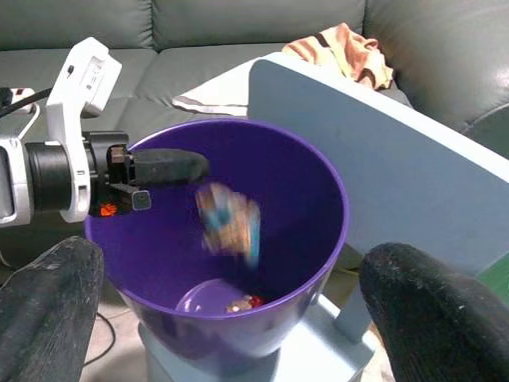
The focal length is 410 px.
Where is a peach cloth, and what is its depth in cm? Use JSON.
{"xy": [351, 55], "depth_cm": 84.8}
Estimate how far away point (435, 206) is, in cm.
41.7
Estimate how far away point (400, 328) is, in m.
0.082
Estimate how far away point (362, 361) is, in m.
0.619
